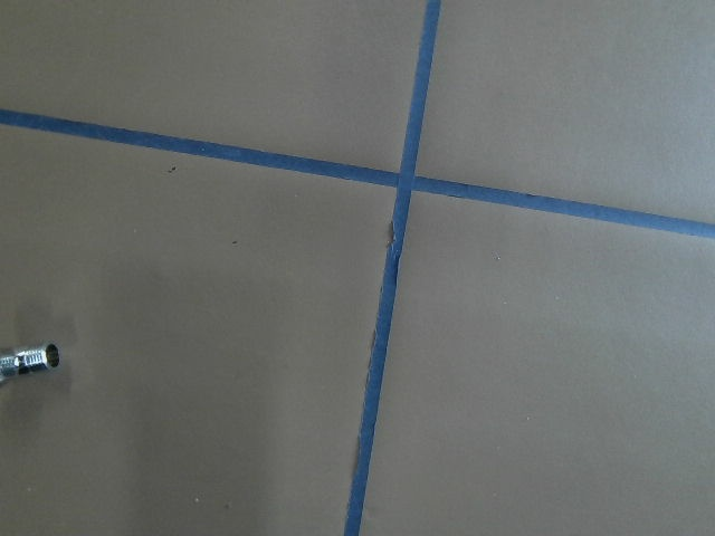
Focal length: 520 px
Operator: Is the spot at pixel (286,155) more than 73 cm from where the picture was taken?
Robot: no
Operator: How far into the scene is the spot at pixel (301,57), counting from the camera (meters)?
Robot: 0.357
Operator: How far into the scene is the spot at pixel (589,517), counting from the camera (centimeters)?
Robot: 35.7
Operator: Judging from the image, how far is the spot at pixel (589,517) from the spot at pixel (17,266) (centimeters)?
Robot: 42.6
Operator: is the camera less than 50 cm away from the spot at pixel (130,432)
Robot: yes
